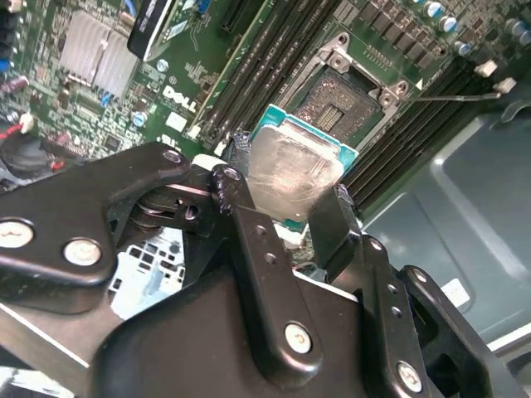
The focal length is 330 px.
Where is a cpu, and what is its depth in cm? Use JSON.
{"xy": [292, 162], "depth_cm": 14.1}
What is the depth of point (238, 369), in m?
0.058
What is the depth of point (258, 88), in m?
0.233
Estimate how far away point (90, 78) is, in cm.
22.7
